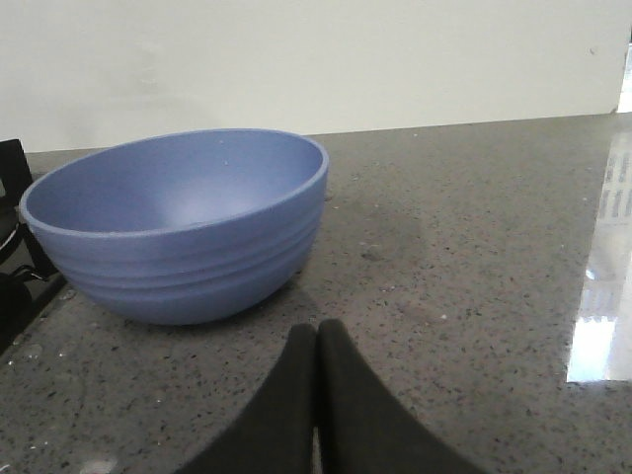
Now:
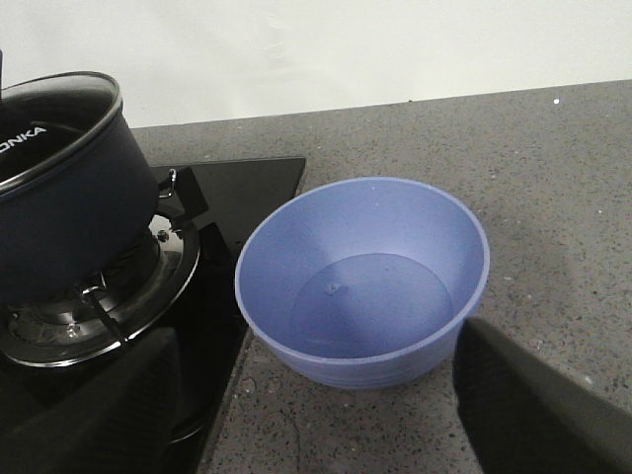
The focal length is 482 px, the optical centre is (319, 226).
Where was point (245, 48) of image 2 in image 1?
[115, 70]
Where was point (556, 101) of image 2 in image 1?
[415, 135]
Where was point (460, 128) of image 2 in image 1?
[328, 151]
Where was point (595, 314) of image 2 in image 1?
[448, 263]
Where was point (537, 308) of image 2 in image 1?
[390, 262]
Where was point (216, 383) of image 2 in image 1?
out of view
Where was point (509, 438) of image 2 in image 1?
on the gripper
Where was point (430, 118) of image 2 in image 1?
hidden
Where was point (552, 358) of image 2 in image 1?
[403, 298]
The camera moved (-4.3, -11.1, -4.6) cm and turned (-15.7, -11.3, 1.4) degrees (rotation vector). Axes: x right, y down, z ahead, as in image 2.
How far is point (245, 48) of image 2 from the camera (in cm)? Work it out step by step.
Same point in image 1: (115, 70)
Lens distortion: small
With the camera's turn undone = (115, 70) rotated by (15.7, 11.3, -1.4) degrees = (195, -73)
Shift in y = -73 − 48 = -121 px
Pixels from centre = -73 − 226 = -299 px
Depth = (focal length × move down − pixels from centre × move ahead) / shift = (482 × (-11.1) − (-299) × (-4.6)) / (-121) = (-5350.2 − 1375.4) / (-121) = -6725.6 / (-121) = 55.6 cm
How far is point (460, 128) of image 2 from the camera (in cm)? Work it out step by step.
Same point in image 1: (328, 151)
Lens distortion: small
With the camera's turn undone = (328, 151) rotated by (15.7, 11.3, -1.4) degrees = (427, 0)
Shift in y = 0 − 128 = -128 px
Pixels from centre = 0 − 226 = -226 px
Depth = (focal length × move down − pixels from centre × move ahead) / shift = (482 × (-11.1) − (-226) × (-4.6)) / (-128) = (-5350.2 − 1039.6) / (-128) = -6389.8 / (-128) = 49.9 cm
